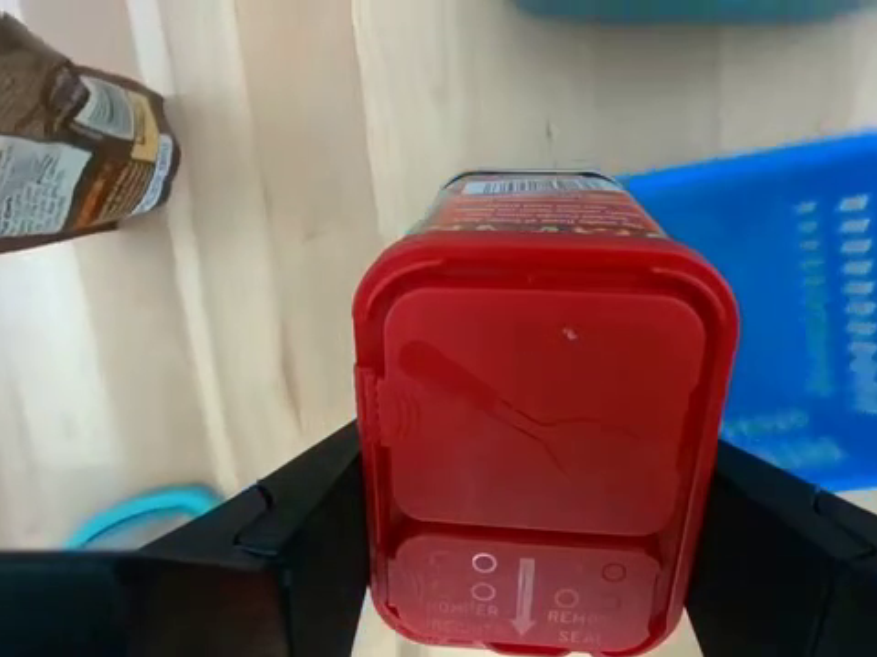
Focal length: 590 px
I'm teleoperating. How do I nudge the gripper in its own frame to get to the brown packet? Left by 14.4 centimetres / up by 4.9 centimetres / forward by 9.2 centimetres
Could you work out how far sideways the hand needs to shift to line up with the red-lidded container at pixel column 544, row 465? Right by 0.1 centimetres
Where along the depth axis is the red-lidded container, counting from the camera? About 7.7 centimetres
